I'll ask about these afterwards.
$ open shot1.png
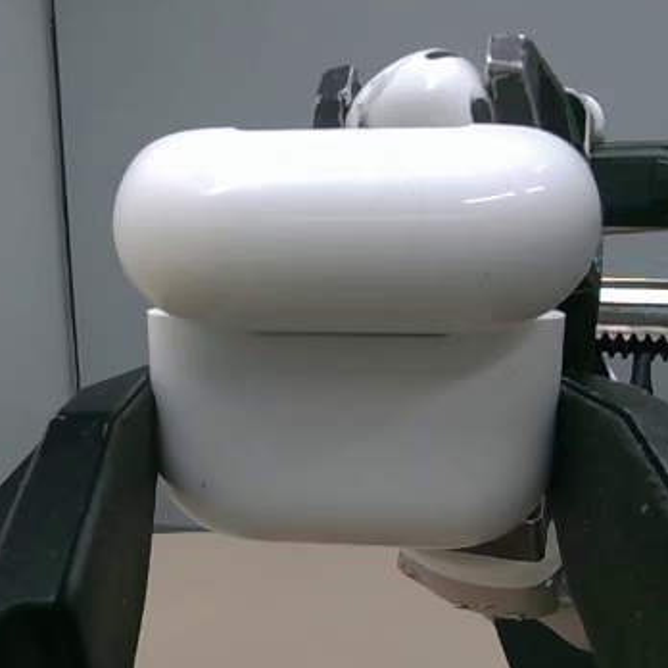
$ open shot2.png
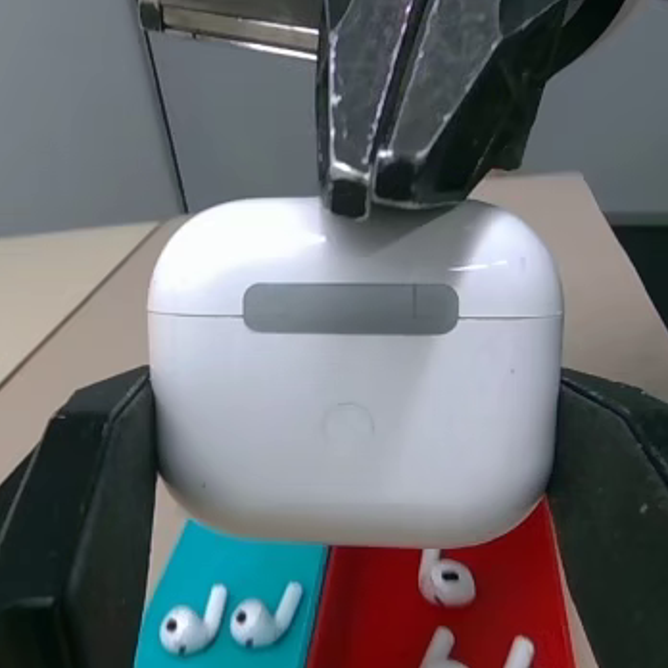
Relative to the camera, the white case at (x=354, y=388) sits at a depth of 0.090 m.
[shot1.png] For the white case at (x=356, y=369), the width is 0.048 m.
